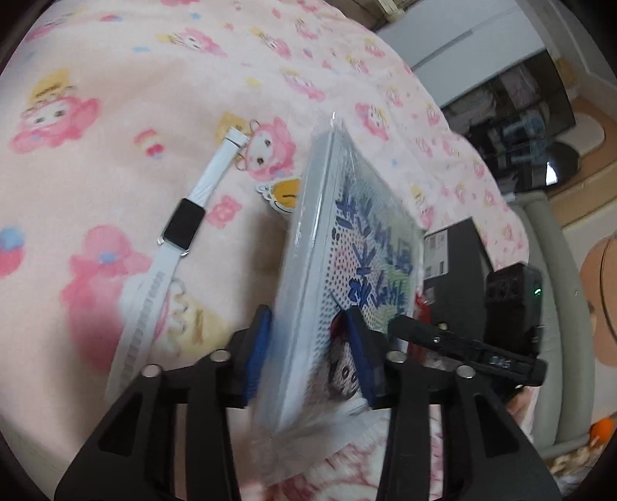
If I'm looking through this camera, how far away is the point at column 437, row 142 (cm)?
about 71.1 centimeters
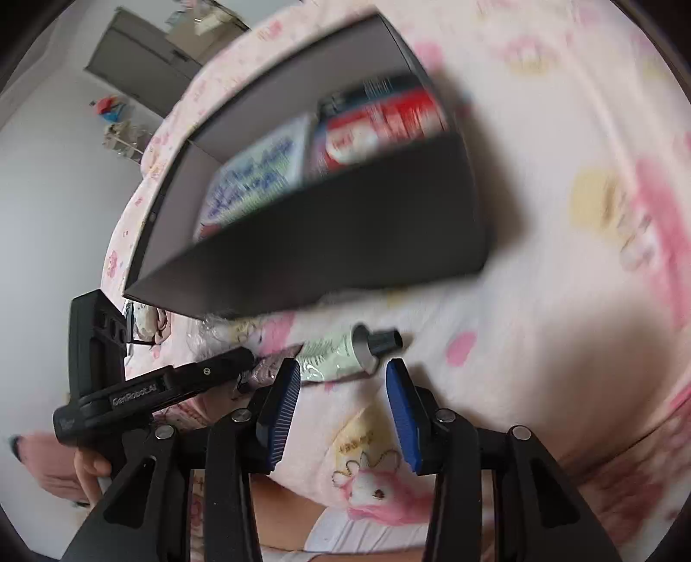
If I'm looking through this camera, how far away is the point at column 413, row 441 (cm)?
about 6.6 centimeters
